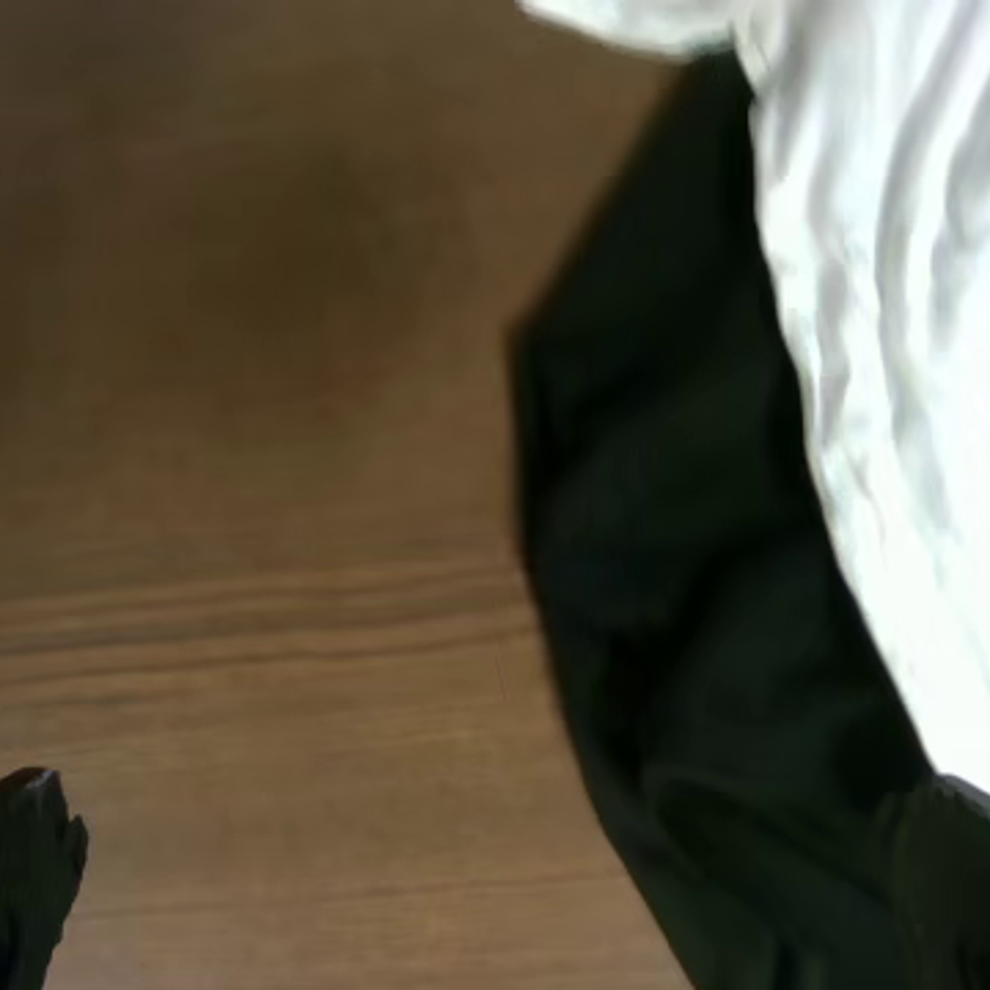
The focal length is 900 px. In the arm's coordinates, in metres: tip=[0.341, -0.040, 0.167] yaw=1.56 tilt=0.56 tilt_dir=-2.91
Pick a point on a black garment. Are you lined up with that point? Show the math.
Black garment: at (746, 743)
Where the gripper would land: (572, 678)
Offset right in the picture ≈ 0.047 m
Offset up in the picture ≈ -0.015 m
Picture right, in the arm's axes = (cos(yaw), sin(yaw)) = (cos(1.56), sin(1.56)) = (0.011, 1.000)
Picture up, in the arm's axes = (-sin(yaw), cos(yaw)) = (-1.000, 0.011)
Move = offset right * picture right + offset up * picture up = 0.047 * (0.011, 1.000) + (-0.015) * (-1.000, 0.011) = (0.016, 0.047) m
Goal = tip + move = (0.341, -0.040) + (0.016, 0.047) = (0.357, 0.007) m
Distance to move = sqrt(0.016^2 + 0.047^2) = 0.050 m
Lined up (within 0.02 m)? 0.050 >= 0.02, so no
